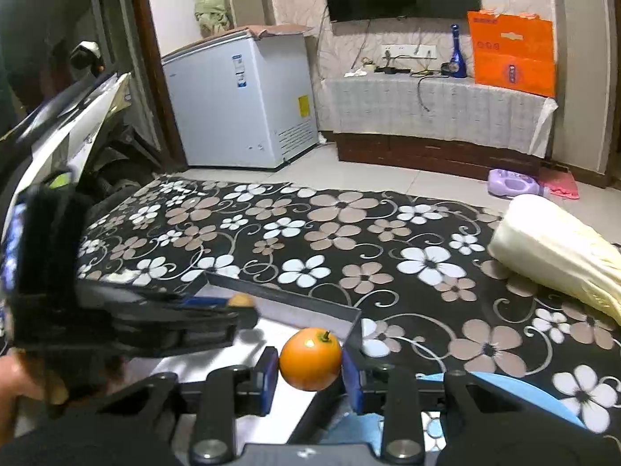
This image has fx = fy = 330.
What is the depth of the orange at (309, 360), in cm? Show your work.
Physical size ≈ 2.7 cm
Edge pixels: (307, 391), (313, 327)
Size in pixels = √((313 - 307)² + (391 - 327)²) = 64 px
Distance = focal length × physical size / size in pixels = 330 × 2.7 / 64 = 13.9 cm
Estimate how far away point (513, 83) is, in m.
1.114
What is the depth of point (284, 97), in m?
1.755
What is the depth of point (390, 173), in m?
1.664
